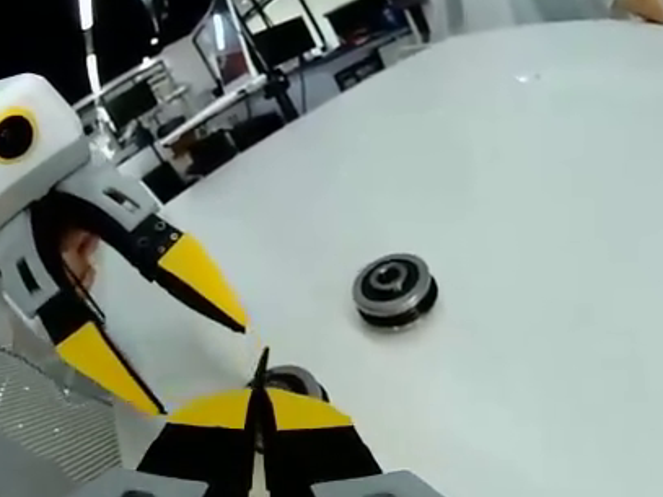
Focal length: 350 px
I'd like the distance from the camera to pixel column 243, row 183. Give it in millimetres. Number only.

478

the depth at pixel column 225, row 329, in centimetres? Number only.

21.9

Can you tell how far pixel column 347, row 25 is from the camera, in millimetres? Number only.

3018

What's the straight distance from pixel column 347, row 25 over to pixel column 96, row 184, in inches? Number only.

144.1

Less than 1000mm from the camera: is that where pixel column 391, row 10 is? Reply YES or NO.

NO

